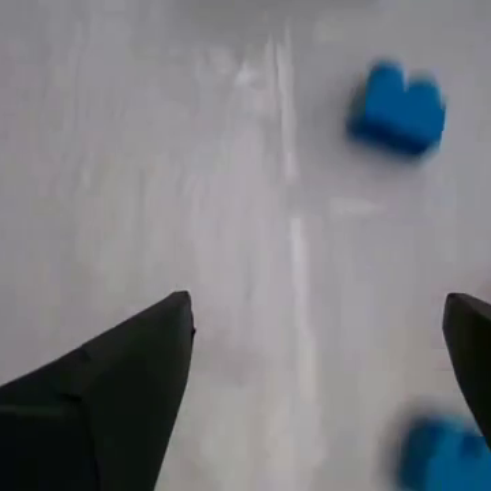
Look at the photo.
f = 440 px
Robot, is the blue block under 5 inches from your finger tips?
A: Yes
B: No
B

